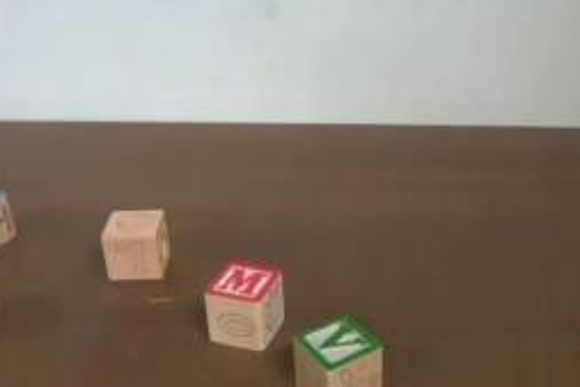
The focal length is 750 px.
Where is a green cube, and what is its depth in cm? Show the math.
Position in the image: (335, 365)
Endpoints: (299, 386), (381, 345)
Apparent span = √((381 - 299)² + (386 - 345)²) = 92 px
Real span ≈ 4.3 cm
Depth = focal length × real span / apparent span = 750 × 4.3 / 92 = 35.1 cm
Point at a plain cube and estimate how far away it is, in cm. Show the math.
Position in the image: (136, 243)
Endpoints: (135, 211), (135, 280)
Apparent span = 280 - 211 = 69 px
Real span ≈ 3.9 cm
Depth = focal length × real span / apparent span = 750 × 3.9 / 69 = 42.4 cm
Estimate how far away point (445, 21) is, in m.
0.580
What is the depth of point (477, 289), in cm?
42.0
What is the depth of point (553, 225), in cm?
48.2
